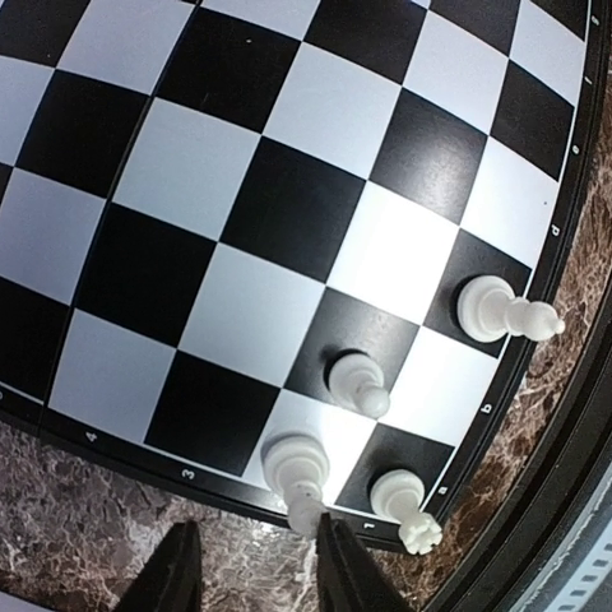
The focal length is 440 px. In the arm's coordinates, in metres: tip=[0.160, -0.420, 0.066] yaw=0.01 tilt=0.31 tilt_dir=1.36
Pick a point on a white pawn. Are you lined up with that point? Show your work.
White pawn: at (491, 309)
Spot straight below the gripper: (251, 473)
Offset right in the image: about 0.068 m
Offset up in the image: about 0.050 m
Image right, in the arm's axes = (cos(yaw), sin(yaw)) = (cos(0.01), sin(0.01)) = (1.000, 0.010)
Image up, in the arm's axes = (-sin(yaw), cos(yaw)) = (-0.010, 1.000)
Move = offset right * image right + offset up * image up = 0.068 * (1.000, 0.010) + 0.050 * (-0.010, 1.000) = (0.068, 0.051) m
Target = tip + move = (0.160, -0.420) + (0.068, 0.051) = (0.228, -0.369) m
Length of the move = sqrt(0.068^2 + 0.051^2) = 0.085 m
Lined up (within 0.02 m)? 0.085 >= 0.02, so no
